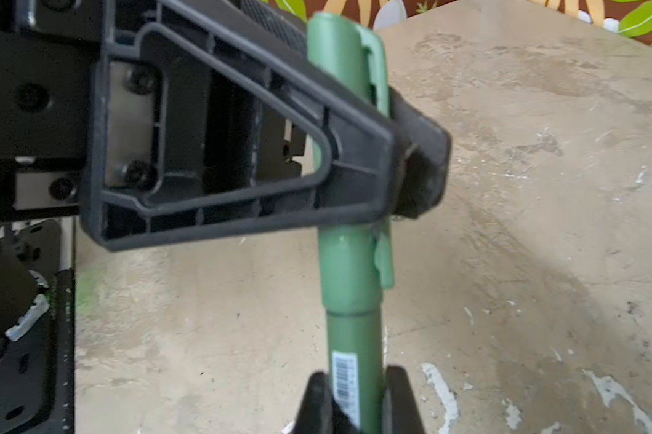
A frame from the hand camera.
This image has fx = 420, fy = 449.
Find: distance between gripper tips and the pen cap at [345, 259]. Around 0.035 meters.
